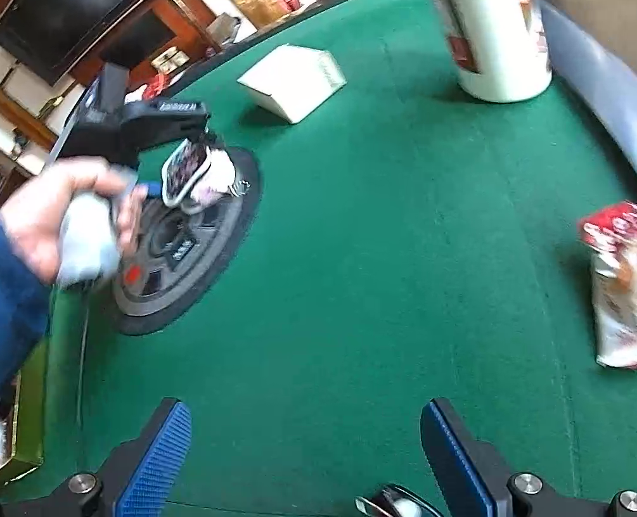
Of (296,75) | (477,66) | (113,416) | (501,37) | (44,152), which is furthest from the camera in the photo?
(44,152)

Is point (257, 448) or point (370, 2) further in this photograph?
point (370, 2)

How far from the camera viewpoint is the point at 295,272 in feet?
0.912

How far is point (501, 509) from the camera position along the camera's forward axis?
62 millimetres

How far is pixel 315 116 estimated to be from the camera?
37.7 cm

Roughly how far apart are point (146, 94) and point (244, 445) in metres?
2.498

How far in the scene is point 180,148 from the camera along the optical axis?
37.0 cm

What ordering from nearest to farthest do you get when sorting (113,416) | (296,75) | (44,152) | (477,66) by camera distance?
(477,66)
(113,416)
(296,75)
(44,152)

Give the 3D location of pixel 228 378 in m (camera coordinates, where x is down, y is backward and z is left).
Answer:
(0.083, -0.259, 0.063)

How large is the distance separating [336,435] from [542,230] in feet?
0.547

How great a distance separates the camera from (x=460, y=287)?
21.0cm

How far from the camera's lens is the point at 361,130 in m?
0.329

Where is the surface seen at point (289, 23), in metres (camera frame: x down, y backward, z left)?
(-0.405, -0.583, 0.045)

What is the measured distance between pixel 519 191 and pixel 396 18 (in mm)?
334

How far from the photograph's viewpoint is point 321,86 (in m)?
0.368

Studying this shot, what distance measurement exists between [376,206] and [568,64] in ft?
0.706

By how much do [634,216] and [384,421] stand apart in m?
0.180

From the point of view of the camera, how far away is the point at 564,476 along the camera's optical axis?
0.437 feet

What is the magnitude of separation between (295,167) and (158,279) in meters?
0.173

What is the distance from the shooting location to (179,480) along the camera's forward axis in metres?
0.233

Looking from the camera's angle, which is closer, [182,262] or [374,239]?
[374,239]

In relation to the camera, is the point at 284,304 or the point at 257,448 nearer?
the point at 257,448

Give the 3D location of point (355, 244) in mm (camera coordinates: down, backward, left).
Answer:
(-10, -264, -25)
